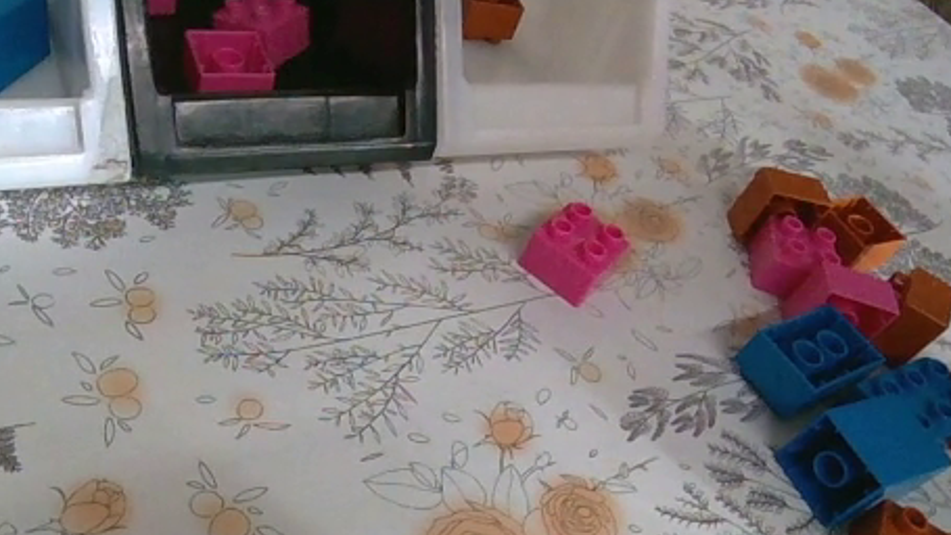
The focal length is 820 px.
The physical width of the magenta-pink lego at [573, 247] comes out to 3.1 cm.
Seen from the camera, the magenta-pink lego at [573, 247] lies at a depth of 32.8 cm.
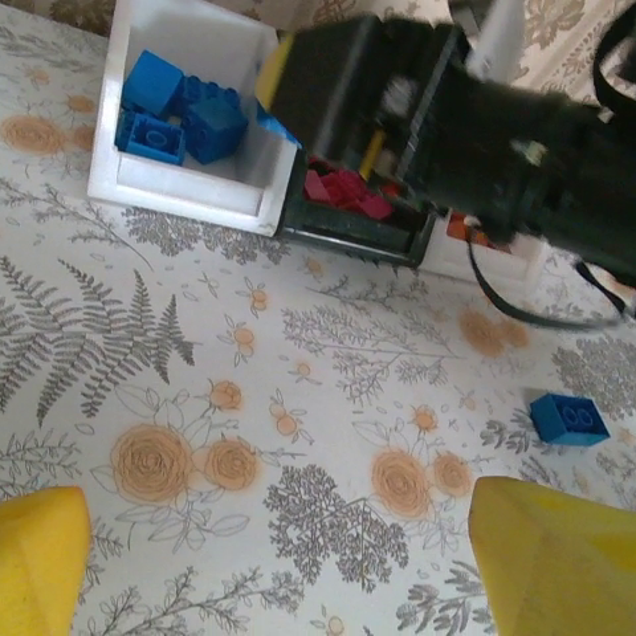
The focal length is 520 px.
Seen from the camera, the blue brick at [566, 420] lies at a depth of 36.7 cm.
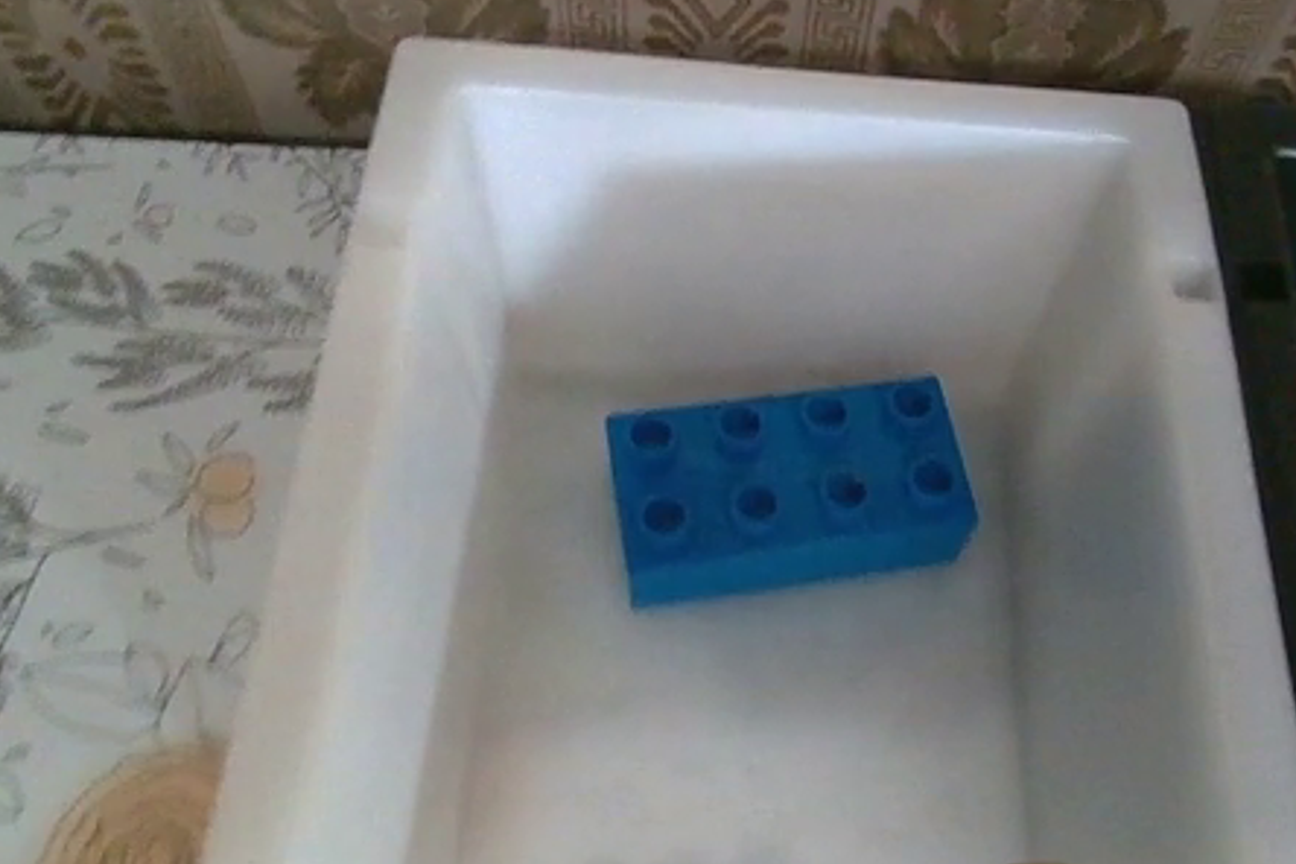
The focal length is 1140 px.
Seen from the camera, the white plastic bin lies at a depth of 20.2 cm.
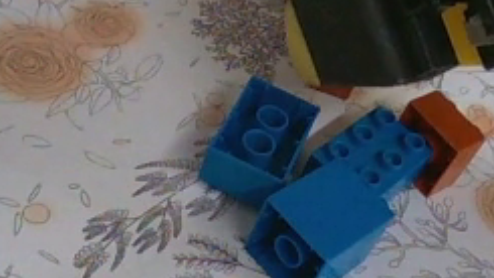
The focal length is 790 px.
Seen from the camera, the orange-brown brick at [436, 117] lies at a depth of 33.1 cm.
